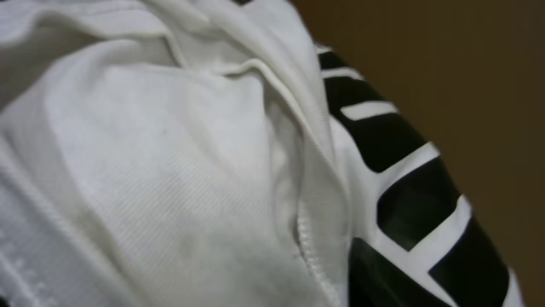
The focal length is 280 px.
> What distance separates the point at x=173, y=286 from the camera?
About 66 millimeters.
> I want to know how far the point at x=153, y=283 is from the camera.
About 65 millimeters.
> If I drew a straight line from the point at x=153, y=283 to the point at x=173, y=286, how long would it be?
About 5 millimeters.
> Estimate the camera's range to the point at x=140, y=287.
About 62 millimeters.
